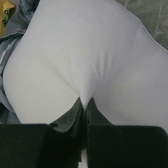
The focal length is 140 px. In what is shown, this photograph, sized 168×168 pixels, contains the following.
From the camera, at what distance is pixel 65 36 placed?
195mm

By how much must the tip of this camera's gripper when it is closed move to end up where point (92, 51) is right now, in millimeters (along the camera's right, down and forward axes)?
(9, -61, 33)

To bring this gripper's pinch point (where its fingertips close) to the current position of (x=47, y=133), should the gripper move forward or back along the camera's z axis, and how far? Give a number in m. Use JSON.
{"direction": "back", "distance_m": 0.114}

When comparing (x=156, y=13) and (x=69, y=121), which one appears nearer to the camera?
(x=69, y=121)

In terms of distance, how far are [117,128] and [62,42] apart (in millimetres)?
178

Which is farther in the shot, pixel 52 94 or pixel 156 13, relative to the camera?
pixel 156 13

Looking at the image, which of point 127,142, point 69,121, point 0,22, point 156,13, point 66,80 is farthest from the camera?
point 0,22

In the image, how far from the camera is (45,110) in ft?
0.59

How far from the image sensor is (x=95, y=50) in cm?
18.3

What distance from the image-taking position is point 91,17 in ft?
0.65

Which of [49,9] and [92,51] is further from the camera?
[49,9]

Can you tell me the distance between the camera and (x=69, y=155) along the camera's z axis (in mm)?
61

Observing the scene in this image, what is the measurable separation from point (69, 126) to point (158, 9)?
0.49 metres

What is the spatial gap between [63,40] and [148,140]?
0.18m

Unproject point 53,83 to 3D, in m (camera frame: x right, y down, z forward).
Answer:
(-0.039, -0.001, 0.180)

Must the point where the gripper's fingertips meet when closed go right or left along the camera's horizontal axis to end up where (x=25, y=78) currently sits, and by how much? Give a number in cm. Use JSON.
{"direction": "left", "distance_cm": 8.8}

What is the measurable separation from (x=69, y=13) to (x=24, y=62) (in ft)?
0.34

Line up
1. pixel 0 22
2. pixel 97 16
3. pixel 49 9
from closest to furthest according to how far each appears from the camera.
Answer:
pixel 97 16, pixel 49 9, pixel 0 22

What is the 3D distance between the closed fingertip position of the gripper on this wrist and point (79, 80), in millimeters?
25

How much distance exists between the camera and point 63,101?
16.9 cm

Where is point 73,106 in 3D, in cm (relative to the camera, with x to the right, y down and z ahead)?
(-0.8, 1.8, 11.2)

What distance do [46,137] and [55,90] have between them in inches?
5.70

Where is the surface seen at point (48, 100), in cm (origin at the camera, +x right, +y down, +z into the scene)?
(-4.5, 2.1, 18.0)

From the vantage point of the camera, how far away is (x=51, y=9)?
8.69 inches

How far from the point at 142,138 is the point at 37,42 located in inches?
8.34

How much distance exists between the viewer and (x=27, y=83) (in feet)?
0.67

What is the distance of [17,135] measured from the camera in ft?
0.11
